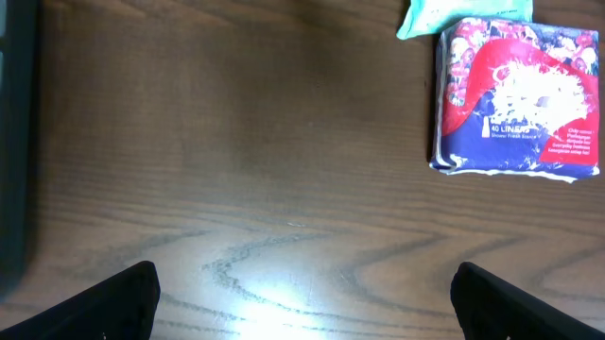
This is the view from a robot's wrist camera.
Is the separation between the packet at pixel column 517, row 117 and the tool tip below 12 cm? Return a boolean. false
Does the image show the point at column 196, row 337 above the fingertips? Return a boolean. false
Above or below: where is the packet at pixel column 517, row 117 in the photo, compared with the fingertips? above
